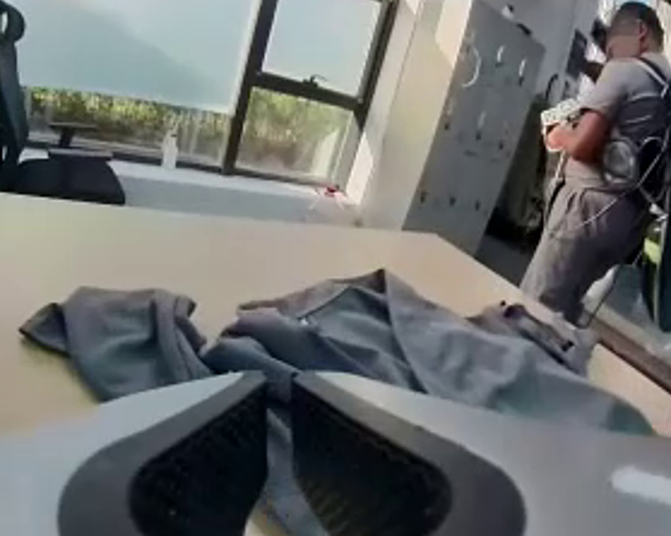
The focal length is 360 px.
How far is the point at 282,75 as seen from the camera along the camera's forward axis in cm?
208.2

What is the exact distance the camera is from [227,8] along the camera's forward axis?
1.701 m

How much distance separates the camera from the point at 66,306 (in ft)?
0.931

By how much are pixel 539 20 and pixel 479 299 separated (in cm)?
318.6

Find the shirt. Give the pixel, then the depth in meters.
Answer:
(388,325), 0.473 meters

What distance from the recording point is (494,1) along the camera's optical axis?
220.9cm

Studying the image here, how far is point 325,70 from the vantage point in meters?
2.205

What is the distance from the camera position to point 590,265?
129.9 cm

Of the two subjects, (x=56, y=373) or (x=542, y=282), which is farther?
(x=542, y=282)

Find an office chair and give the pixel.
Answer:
[18,109]

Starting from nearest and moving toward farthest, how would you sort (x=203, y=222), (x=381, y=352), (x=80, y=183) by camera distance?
(x=381, y=352)
(x=203, y=222)
(x=80, y=183)

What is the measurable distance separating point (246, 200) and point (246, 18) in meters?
1.125

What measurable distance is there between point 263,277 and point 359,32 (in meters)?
2.326

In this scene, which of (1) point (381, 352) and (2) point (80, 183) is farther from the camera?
(2) point (80, 183)

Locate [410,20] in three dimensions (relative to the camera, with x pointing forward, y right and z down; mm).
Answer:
(2039, 546, -1586)

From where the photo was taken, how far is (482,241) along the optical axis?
297.8 centimetres

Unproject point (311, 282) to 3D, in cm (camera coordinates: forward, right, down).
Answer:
(54.4, -3.5, 2.2)

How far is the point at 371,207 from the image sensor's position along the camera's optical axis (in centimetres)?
240.7

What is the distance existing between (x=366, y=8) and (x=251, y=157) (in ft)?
4.331
